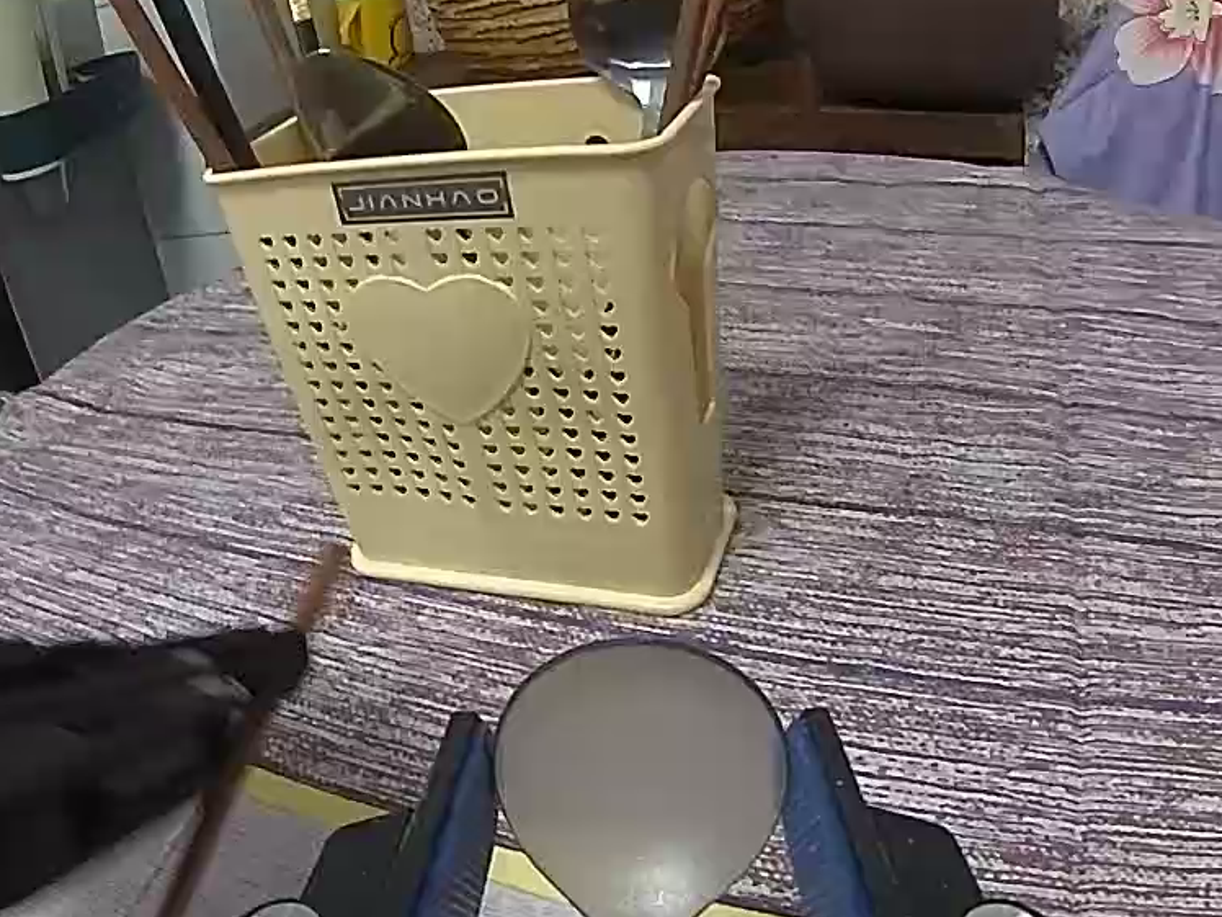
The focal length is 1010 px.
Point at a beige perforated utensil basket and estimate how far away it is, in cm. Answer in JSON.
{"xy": [495, 326], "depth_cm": 27.0}
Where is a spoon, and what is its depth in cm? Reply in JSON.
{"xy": [623, 8], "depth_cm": 26.0}
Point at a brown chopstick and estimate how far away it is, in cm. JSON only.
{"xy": [178, 97], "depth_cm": 25.8}
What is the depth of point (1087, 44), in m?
0.737
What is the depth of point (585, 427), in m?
0.286
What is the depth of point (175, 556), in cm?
37.5
